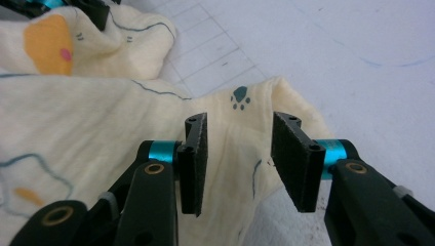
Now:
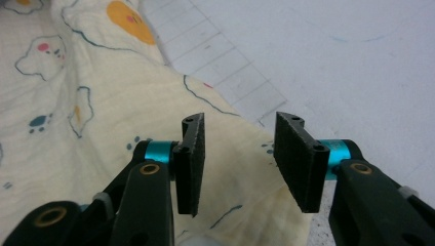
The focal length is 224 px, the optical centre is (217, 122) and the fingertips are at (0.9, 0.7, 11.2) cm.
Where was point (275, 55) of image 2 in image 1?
[300, 77]
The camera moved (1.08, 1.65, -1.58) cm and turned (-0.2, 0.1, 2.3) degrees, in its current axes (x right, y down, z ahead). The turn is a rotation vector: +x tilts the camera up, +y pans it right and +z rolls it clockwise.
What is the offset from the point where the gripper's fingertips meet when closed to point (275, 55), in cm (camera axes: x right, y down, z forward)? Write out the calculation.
Same point in image 1: (300, 77)
Lens distortion: small
Without the rotation = (300, 77) rotated by (0.2, -0.1, -2.3) degrees = (298, 73)
Shift in x = 298 − 275 = 23 px
Pixels from centre = 298 − 217 = 81 px
Depth = (focal length × move right − pixels from centre × move ahead) / shift = (224 × 1.08 − 81 × (-1.58)) / 23 = (241.92 − (-127.98)) / 23 = 369.9 / 23 = 16.1 cm
Right of the camera = (x − centre x) × depth / focal length = (275 − 217) × 16.1 / 224 = 4.2 cm
Down from the camera = (y − centre y) × depth / focal length = (55 − 122) × 16.1 / 224 = -4.8 cm
From the fingertips = (right, down, depth) − fingertips = (4.2, -4.8, 16.1) − (0.9, 0.7, 11.2) = (3.3, -5.5, 4.9) cm
Between the fingers? no
